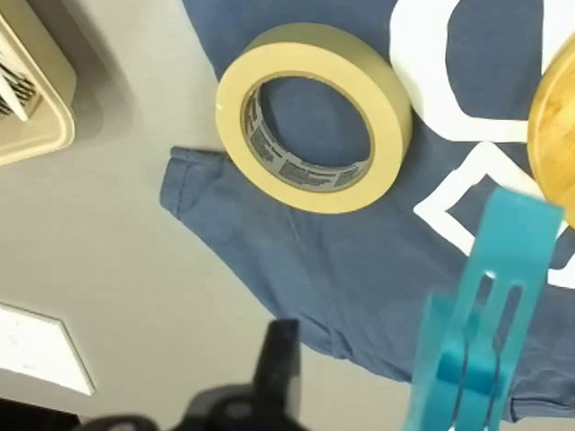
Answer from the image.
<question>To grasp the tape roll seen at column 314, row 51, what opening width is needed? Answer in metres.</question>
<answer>roughly 0.111 metres</answer>
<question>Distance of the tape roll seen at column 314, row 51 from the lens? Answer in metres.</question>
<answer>roughly 0.347 metres</answer>
